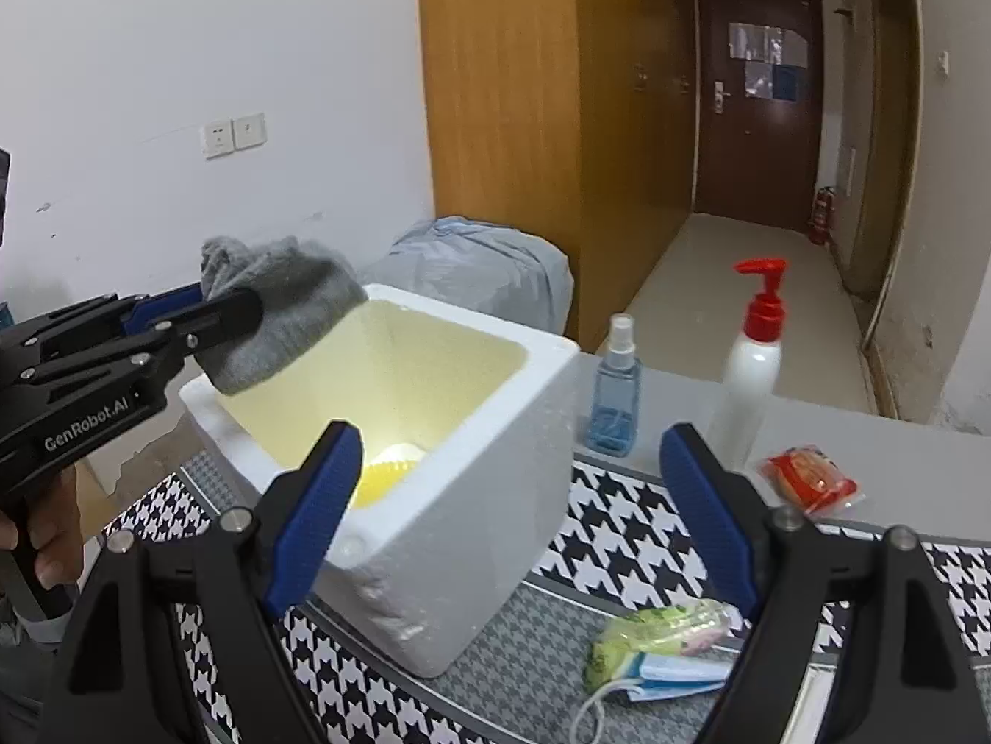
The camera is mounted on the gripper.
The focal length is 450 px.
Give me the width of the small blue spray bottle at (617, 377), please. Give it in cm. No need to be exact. 4cm
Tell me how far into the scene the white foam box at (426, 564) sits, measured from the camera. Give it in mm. 164mm
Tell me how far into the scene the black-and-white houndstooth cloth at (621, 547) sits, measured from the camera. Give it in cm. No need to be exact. 30cm
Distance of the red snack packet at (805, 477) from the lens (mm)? 298mm
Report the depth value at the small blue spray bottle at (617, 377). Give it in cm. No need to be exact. 35cm
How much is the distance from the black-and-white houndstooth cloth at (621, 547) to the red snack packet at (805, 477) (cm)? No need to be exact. 17cm
